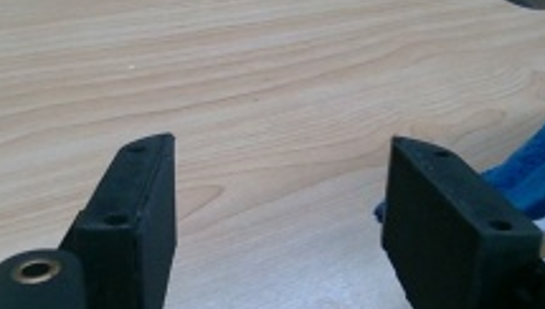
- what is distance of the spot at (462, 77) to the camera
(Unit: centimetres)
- 31.2 centimeters
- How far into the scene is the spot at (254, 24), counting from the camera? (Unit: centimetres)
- 31.0 centimeters
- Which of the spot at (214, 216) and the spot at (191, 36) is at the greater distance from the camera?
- The spot at (191, 36)
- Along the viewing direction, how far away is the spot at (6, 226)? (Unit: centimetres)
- 19.6 centimeters
